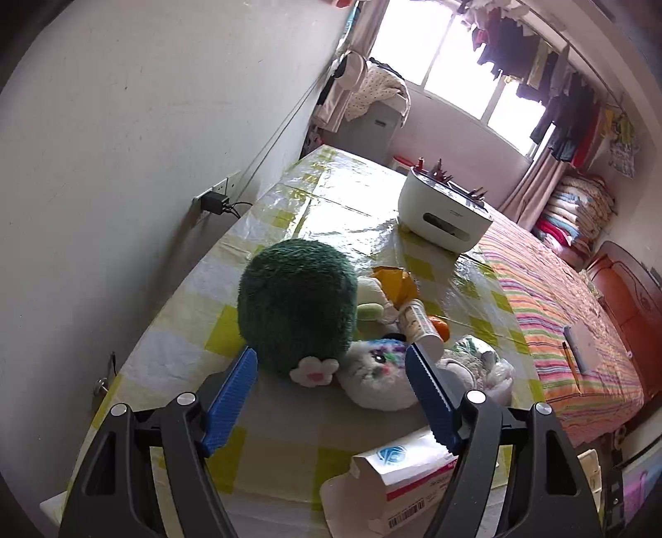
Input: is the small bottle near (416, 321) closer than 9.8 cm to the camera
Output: no
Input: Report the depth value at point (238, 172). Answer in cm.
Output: 74.3 cm
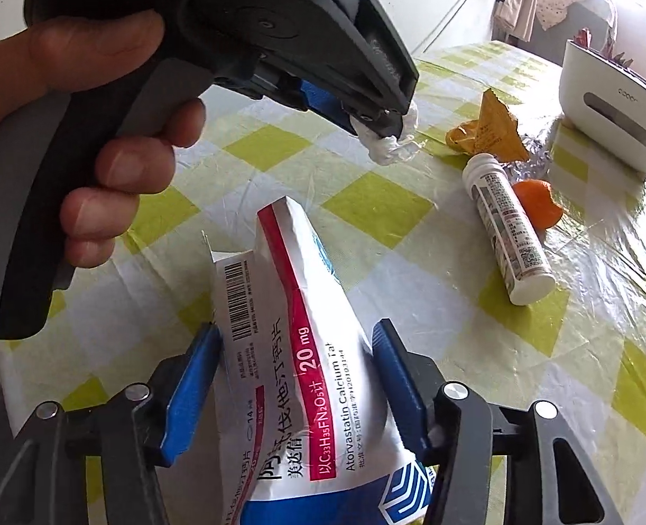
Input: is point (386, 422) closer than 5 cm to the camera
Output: no
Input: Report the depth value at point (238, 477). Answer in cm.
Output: 8.7 cm
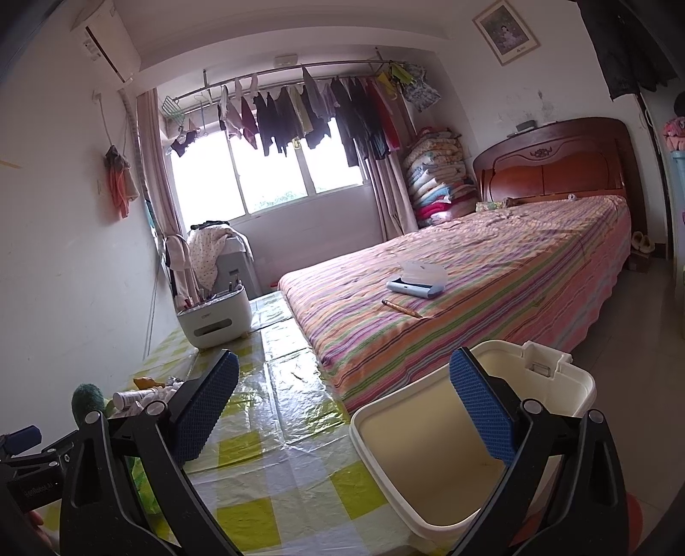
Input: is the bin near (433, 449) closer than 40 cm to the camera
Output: yes
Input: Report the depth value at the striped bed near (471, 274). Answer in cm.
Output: 57.2 cm
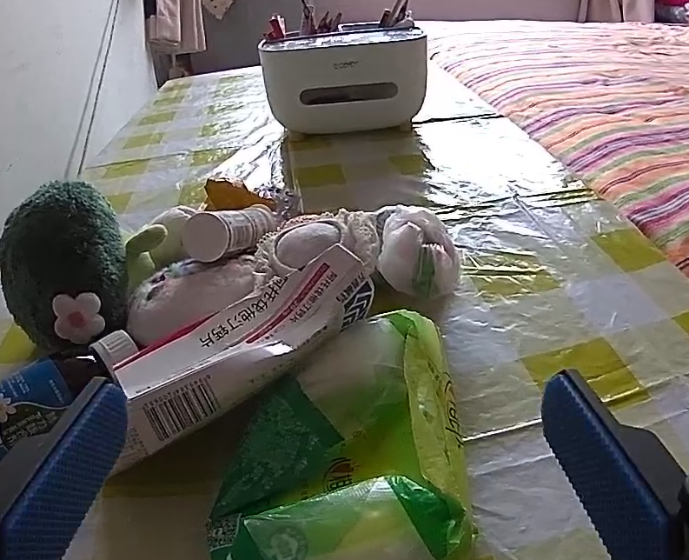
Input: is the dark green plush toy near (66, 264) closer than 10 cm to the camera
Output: no
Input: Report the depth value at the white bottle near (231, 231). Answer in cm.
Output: 30.6 cm
